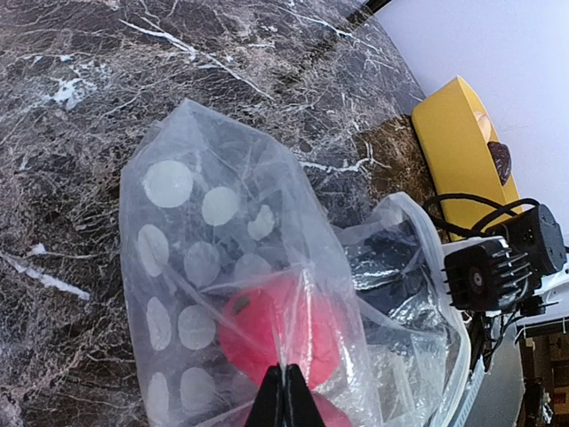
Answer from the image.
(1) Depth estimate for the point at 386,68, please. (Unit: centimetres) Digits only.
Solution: 51.7
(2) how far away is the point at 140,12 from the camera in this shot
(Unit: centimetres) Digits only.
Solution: 22.4
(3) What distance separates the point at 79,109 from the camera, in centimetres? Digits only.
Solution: 17.3
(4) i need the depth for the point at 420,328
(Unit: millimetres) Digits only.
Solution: 189
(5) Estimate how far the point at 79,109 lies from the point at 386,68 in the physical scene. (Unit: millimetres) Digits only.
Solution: 531
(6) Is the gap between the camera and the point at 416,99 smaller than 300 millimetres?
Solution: Nope.
